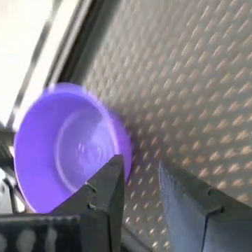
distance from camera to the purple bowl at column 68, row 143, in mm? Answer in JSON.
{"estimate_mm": 250}
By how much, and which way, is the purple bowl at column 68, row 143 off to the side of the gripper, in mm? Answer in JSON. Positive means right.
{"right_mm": -69}
